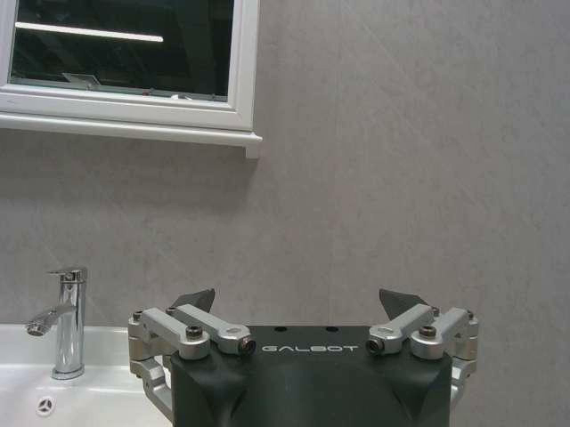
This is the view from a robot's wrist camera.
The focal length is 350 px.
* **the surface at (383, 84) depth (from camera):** 78.4 cm.
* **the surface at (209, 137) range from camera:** 62.4 cm.
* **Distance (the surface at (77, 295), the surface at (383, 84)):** 75.8 cm.
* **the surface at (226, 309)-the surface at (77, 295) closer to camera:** The surface at (77, 295).
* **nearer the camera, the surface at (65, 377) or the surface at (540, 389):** The surface at (65, 377).
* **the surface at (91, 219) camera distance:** 70.2 cm.
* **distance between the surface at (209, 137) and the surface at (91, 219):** 30.6 cm.
